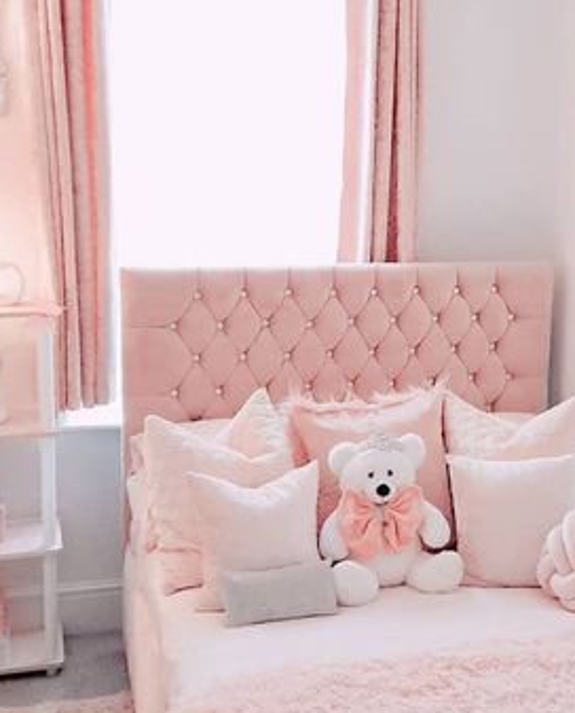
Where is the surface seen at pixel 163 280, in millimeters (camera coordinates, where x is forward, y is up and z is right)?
(3406, 232, -369)

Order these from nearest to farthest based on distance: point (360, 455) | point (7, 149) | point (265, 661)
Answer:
1. point (265, 661)
2. point (360, 455)
3. point (7, 149)

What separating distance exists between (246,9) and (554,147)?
116cm

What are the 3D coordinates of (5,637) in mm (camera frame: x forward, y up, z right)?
(3477, -832, -831)

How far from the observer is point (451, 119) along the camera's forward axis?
12.3ft

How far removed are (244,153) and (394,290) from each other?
66 centimetres

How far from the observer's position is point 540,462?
2.93 m

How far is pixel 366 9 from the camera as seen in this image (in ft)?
11.7

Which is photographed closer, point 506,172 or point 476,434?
point 476,434

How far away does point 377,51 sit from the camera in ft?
11.7

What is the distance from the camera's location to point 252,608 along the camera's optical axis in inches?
104

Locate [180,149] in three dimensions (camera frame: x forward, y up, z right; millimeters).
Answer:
(3554, 659, -336)

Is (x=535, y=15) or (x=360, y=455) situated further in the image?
(x=535, y=15)

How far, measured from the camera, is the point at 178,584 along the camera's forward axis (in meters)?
2.85

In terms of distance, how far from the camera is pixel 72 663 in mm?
3574

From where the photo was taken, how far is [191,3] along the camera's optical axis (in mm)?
3489

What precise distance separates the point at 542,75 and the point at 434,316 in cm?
96

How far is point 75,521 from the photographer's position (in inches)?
148

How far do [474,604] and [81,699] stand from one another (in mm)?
1246

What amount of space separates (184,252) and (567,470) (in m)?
1.42

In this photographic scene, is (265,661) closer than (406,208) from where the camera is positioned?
Yes

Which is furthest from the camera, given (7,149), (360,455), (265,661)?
(7,149)

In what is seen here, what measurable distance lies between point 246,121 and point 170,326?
28.1 inches
